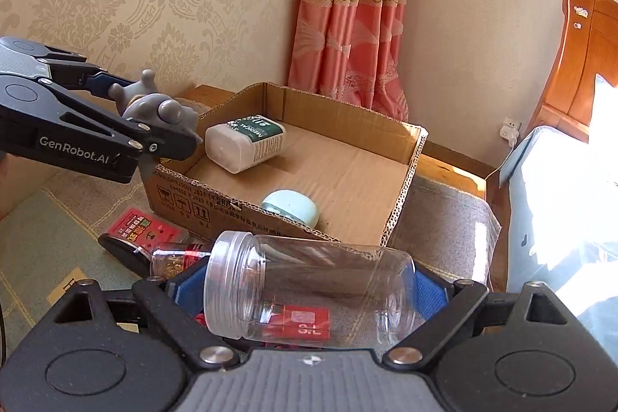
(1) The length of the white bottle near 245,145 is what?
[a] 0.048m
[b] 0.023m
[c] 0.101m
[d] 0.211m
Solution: [c] 0.101m
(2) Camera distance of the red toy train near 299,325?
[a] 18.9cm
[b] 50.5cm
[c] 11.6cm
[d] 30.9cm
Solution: [c] 11.6cm
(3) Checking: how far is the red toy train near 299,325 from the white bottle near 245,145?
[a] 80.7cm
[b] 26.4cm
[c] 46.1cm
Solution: [b] 26.4cm
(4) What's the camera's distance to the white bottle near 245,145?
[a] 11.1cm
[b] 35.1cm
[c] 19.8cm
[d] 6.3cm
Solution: [b] 35.1cm
